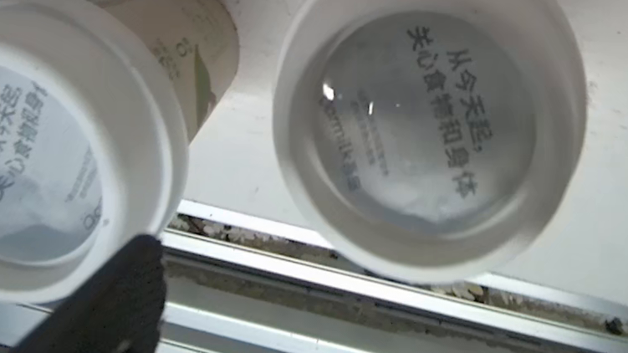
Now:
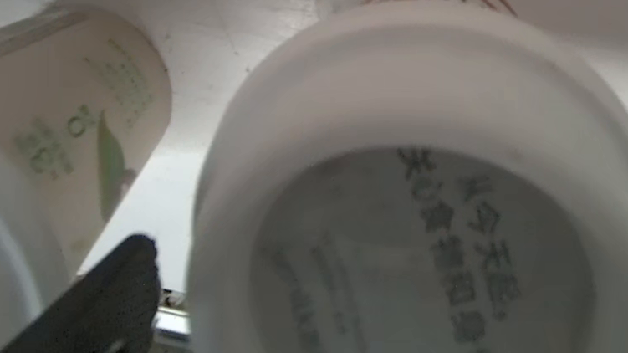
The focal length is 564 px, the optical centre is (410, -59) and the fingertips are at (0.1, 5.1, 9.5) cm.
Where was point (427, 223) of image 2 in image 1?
[428, 85]
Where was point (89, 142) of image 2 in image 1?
[189, 63]
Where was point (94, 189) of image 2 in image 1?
[193, 99]
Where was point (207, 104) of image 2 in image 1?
[266, 54]
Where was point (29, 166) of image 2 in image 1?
[159, 62]
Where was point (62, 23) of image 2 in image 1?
out of view
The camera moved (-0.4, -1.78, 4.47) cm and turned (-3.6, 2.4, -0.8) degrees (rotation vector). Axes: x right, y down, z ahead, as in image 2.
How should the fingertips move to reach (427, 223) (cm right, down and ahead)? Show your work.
Match in image 1: (428, 85)
Lens distortion: small
With the camera's turn undone = (428, 85) rotated by (3.6, -2.4, 0.8) degrees = (403, 48)
Disparity in y = 48 - 223 = -175 px
Pixels from centre = 48 - (-59) = 107 px
Depth = (focal length * move down - pixels from centre * move ahead) / disparity = (564 * (-1.78) - 107 * 4.47) / (-175) = (-1003.92 - 478.29) / (-175) = -1482.21 / (-175) = 8.5 cm
Right of the camera: about 0.3 cm
Down from the camera: about 3.9 cm
Offset = (right, down, depth) - fingertips = (0.3, 3.9, 8.5) - (0.1, 5.1, 9.5) = (0.2, -1.2, -1.0) cm
If I closed now, would that point be between the fingertips? maybe
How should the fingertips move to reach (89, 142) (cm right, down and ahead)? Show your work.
Match in image 1: (189, 63)
Lens distortion: small
With the camera's turn undone = (189, 63) rotated by (3.6, -2.4, 0.8) degrees = (163, 25)
Disparity in y = 25 - 142 = -117 px
Pixels from centre = 25 - (-59) = 84 px
Depth = (focal length * move down - pixels from centre * move ahead) / disparity = (564 * (-1.78) - 84 * 4.47) / (-117) = (-1003.92 - 375.48) / (-117) = -1379.4 / (-117) = 11.8 cm
Right of the camera: about -6.8 cm
Down from the camera: about 3.9 cm
Offset = (right, down, depth) - fingertips = (-6.8, 3.9, 11.8) - (0.1, 5.1, 9.5) = (-6.9, -1.2, 2.3) cm
If I closed now, would that point be between the fingertips? no
